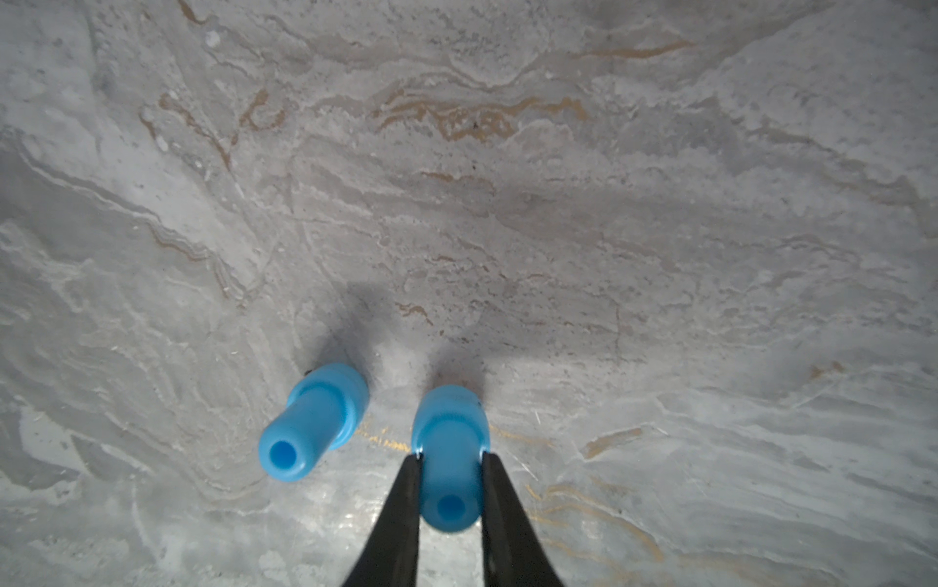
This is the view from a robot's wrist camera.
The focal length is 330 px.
left or right from the gripper to the round blue plastic cap seen at [317, 422] = left
the round blue plastic cap seen at [317, 422] offset from fingertips along pointing direction = 1 cm
